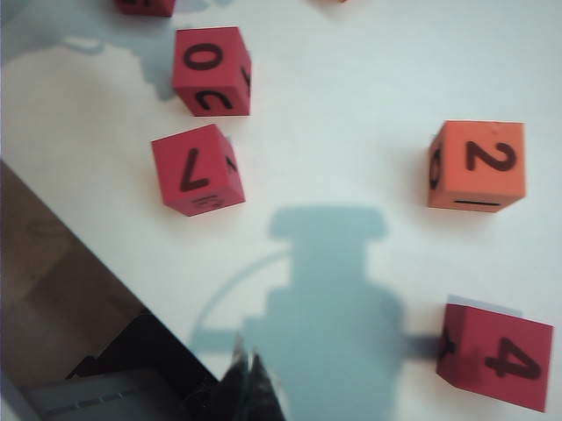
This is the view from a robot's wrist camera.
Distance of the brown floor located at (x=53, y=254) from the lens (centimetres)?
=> 116.1 cm
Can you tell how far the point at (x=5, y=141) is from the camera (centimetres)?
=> 37.3 cm
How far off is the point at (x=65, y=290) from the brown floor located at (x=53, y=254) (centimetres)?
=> 11.3 cm
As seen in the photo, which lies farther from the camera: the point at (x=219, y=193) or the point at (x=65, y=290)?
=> the point at (x=65, y=290)
